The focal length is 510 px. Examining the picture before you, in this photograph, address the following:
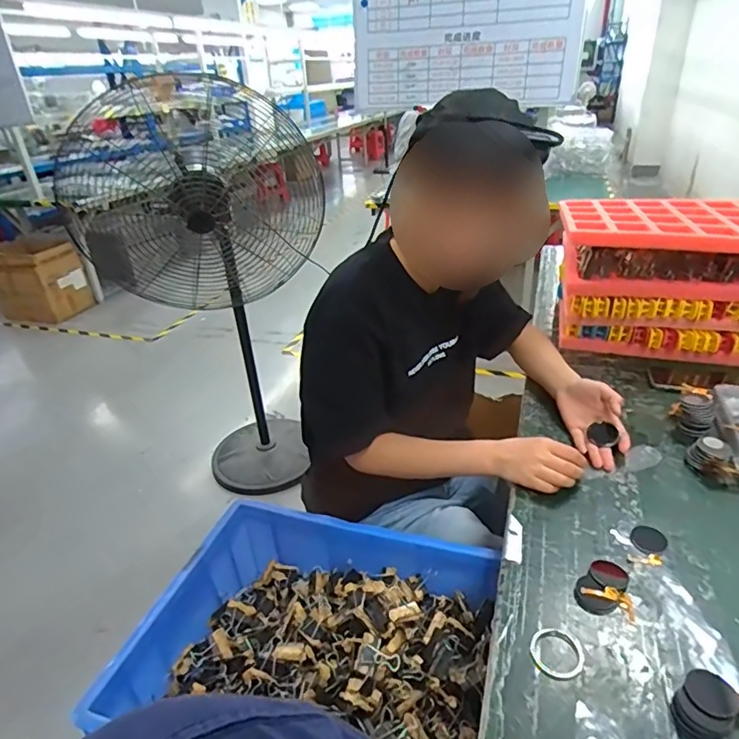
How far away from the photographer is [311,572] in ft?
2.63

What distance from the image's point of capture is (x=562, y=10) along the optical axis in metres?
1.85

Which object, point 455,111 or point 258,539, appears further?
point 258,539

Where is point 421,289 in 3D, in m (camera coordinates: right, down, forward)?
(0.081, -0.127, 0.803)

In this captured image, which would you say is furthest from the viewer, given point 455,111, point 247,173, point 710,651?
point 247,173

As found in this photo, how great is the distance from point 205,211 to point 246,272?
11.55 inches

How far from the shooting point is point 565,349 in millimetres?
1066

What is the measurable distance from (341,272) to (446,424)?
0.36m

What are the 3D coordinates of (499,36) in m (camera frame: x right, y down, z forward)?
(0.498, -1.275, 1.950)

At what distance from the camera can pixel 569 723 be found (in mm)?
457

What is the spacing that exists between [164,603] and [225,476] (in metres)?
1.33

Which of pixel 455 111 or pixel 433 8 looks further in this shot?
pixel 433 8

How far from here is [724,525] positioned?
638mm

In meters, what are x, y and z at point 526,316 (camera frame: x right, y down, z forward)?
(0.304, -0.103, 0.987)

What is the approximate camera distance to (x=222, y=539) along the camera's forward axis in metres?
0.78

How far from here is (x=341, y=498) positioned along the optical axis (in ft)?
3.19

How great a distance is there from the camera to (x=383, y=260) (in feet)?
2.56

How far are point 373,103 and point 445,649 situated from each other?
82.52 inches

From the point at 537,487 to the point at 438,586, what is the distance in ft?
0.67

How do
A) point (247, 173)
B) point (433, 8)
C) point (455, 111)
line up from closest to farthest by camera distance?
point (455, 111) → point (247, 173) → point (433, 8)

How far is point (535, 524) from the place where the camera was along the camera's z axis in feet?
2.17

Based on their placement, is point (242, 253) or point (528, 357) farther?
point (242, 253)

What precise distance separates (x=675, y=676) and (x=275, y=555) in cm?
56.1
